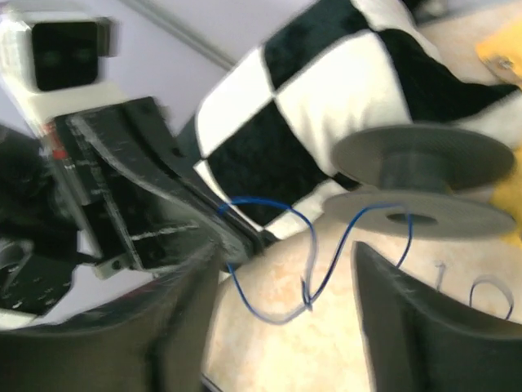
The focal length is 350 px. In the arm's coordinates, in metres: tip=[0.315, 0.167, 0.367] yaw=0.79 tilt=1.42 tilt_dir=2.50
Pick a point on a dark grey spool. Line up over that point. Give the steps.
Dark grey spool: pixel (424, 181)
Spot straight below the gripper: (509, 332)
Offset right in the picture ≈ -0.013 m
Offset up in the picture ≈ 0.137 m
Picture right, in the arm's axes = (cos(yaw), sin(yaw)) = (cos(0.79), sin(0.79)) = (0.704, 0.710)
Picture up, in the arm's axes = (-sin(yaw), cos(yaw)) = (-0.710, 0.704)
Move = offset right * picture right + offset up * picture up = -0.013 * (0.704, 0.710) + 0.137 * (-0.710, 0.704) = (-0.106, 0.087) m
Target = tip + move = (0.315, 0.167) + (-0.106, 0.087) = (0.209, 0.254) m
Distance to move = sqrt((-0.106)^2 + 0.087^2) = 0.137 m
Lined up already (within 0.02 m)? 0.137 >= 0.02, so no
